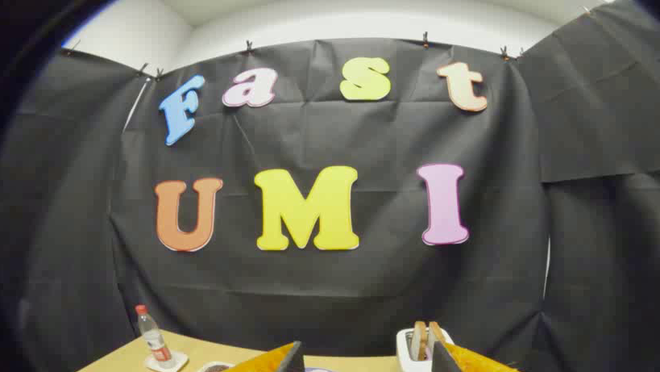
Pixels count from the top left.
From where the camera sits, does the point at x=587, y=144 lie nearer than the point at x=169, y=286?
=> yes
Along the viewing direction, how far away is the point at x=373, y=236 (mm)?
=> approximately 776 millimetres
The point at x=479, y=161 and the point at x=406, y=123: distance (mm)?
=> approximately 304 millimetres
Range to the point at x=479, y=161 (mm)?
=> approximately 796 millimetres
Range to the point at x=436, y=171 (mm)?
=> approximately 812 millimetres
